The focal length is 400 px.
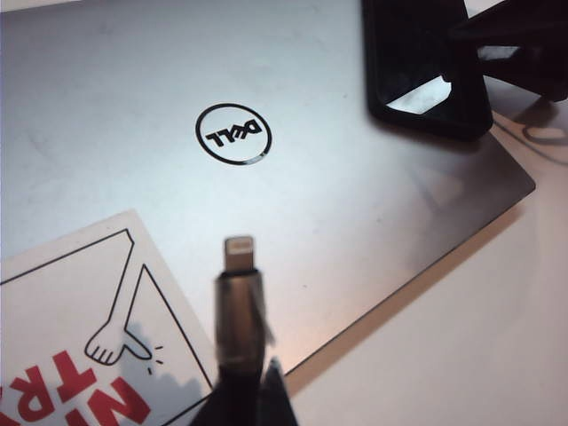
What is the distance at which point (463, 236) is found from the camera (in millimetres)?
225

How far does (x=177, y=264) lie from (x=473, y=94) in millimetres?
224

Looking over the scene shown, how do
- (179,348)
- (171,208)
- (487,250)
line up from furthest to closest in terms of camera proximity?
1. (487,250)
2. (171,208)
3. (179,348)

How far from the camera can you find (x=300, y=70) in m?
0.251

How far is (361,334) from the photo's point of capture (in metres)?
0.202

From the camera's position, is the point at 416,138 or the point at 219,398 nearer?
the point at 219,398

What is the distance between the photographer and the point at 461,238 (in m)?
0.224

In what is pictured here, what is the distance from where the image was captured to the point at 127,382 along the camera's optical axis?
0.485 ft

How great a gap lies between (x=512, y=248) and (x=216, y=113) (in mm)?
199

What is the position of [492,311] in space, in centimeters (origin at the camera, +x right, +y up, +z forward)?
(11.3, -5.5, 22.9)

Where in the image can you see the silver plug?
(240,253)

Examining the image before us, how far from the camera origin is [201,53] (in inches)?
9.22

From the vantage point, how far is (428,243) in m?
0.216

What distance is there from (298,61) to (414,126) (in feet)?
0.274

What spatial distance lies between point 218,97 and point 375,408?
0.177 metres

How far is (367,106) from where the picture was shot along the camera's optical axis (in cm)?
25.3

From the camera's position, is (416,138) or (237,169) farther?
(416,138)

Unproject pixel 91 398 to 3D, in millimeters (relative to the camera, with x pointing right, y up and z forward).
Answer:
(-70, -65, 142)
